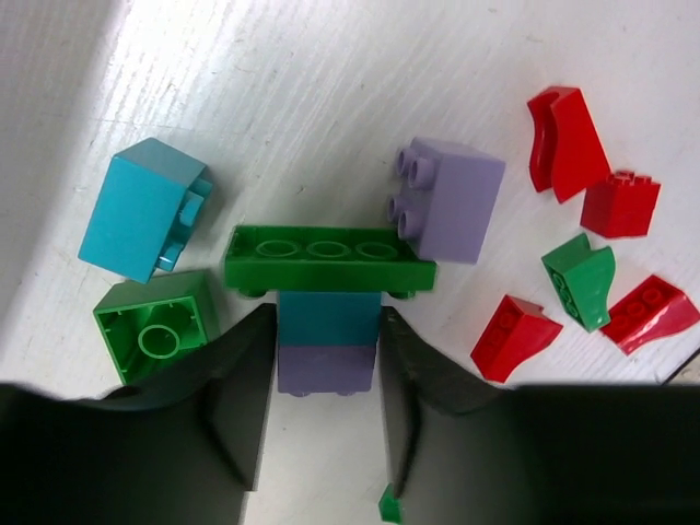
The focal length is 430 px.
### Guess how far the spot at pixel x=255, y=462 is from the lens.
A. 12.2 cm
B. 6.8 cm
A. 12.2 cm

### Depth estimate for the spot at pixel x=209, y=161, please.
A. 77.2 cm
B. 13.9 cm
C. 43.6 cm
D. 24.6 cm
B. 13.9 cm

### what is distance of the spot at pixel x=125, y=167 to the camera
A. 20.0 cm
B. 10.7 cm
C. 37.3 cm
B. 10.7 cm

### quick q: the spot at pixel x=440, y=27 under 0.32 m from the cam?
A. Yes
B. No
A. Yes

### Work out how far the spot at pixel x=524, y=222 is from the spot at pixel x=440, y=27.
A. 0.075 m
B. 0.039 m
A. 0.075 m

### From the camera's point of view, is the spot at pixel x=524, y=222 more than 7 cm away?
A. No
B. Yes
B. Yes

